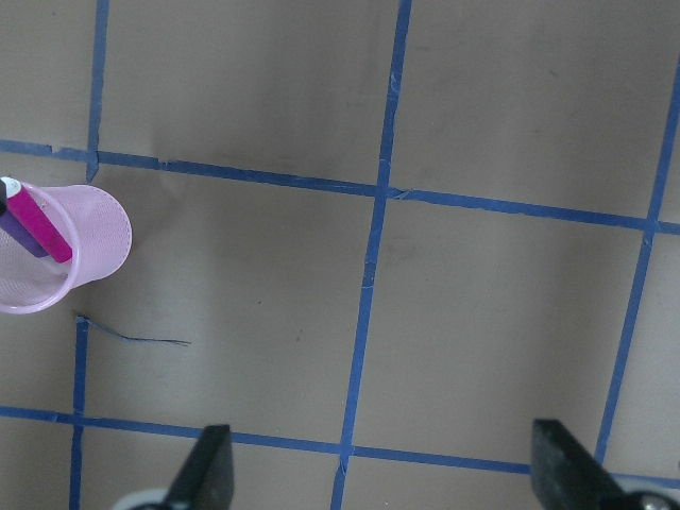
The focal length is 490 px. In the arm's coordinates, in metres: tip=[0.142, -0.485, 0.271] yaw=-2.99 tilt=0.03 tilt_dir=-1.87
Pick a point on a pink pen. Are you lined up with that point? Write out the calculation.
Pink pen: pixel (22, 206)
Spot straight below the gripper: (352, 293)
Error right in the picture ≈ -0.212 m
Error up in the picture ≈ 0.081 m
Picture right, in the arm's axes = (cos(yaw), sin(yaw)) = (cos(-2.99), sin(-2.99)) = (-0.989, -0.151)
Picture up, in the arm's axes = (-sin(yaw), cos(yaw)) = (0.151, -0.989)
Move = error right · picture right + error up · picture up = -0.212 · (-0.989, -0.151) + 0.081 · (0.151, -0.989) = (0.222, -0.048) m
Goal = tip + move = (0.142, -0.485) + (0.222, -0.048) = (0.364, -0.533) m
Length of the move = √(0.222² + (-0.048)²) = 0.227 m
Lined up (within 0.02 m)? 0.227 ≥ 0.02, so no
